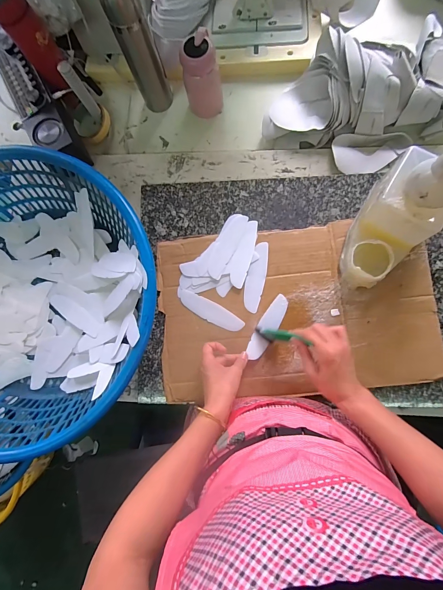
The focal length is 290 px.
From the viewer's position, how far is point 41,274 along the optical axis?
623mm

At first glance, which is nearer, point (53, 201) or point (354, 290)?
point (354, 290)

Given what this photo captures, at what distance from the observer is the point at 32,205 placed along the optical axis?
2.034ft

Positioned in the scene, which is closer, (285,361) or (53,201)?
(285,361)

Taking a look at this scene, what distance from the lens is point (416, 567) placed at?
17.2cm

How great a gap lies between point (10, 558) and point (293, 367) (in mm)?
1788

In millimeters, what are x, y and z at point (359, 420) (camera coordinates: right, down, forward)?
(202, 185, 425)

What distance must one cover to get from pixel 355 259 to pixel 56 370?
62.6cm

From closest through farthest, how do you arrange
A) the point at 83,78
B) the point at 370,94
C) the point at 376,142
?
1. the point at 370,94
2. the point at 376,142
3. the point at 83,78

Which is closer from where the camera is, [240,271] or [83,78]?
[240,271]

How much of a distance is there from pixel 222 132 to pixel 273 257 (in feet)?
1.06

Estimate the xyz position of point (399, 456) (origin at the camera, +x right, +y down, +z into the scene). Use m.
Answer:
(0.234, 0.213, 0.381)

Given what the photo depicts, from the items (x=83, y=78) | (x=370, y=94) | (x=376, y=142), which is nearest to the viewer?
(x=370, y=94)

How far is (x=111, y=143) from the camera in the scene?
26.40 inches

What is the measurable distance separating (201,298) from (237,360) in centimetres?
13.9

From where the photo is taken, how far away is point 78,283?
1.991ft

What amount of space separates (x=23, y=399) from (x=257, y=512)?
0.56 meters

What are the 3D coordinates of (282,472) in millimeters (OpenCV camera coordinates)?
(59, 173, 282)

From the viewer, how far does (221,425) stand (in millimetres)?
431

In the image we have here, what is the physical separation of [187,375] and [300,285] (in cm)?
28.0

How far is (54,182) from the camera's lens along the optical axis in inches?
22.43

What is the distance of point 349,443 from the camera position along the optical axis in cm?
40.2

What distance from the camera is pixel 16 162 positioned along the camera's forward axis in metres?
0.54
